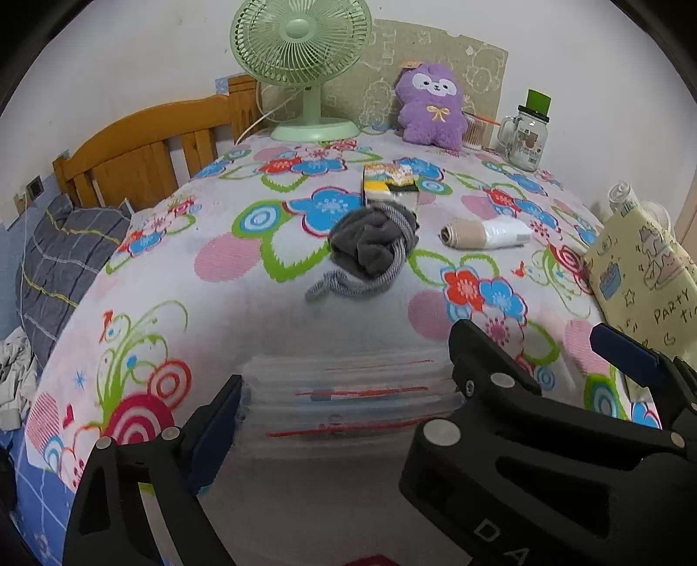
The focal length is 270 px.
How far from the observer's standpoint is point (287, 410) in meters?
0.100

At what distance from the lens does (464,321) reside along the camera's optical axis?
0.325 ft

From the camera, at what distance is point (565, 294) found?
0.179 metres

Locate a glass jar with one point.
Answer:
(525,135)

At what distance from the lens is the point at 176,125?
1.511 ft

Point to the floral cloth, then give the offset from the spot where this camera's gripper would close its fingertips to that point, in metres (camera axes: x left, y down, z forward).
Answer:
[217, 287], offset (0.090, -0.046, 0.035)

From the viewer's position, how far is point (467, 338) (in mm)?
94

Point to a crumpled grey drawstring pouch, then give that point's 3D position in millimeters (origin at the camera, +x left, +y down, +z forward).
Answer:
(374,247), at (-14, -34, 156)

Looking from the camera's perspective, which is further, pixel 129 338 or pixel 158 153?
pixel 158 153

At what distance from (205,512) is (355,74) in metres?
0.698

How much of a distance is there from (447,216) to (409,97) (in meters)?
0.349

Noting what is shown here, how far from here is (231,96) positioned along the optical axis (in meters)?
0.424

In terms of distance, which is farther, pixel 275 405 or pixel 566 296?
pixel 566 296

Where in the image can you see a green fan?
(301, 65)

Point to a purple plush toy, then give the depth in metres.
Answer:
(431, 106), 0.382 metres

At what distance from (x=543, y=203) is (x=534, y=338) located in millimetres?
297

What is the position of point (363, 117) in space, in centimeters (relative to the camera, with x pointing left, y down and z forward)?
(-2.7, -43.2, 51.1)

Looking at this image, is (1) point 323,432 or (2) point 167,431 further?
(1) point 323,432

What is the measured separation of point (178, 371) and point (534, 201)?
1.494 ft

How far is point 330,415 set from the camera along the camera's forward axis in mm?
100

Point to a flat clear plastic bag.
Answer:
(348,400)

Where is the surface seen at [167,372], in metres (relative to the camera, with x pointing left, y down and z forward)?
(0.103, 0.038, 0.121)

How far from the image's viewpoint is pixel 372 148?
1.253 ft
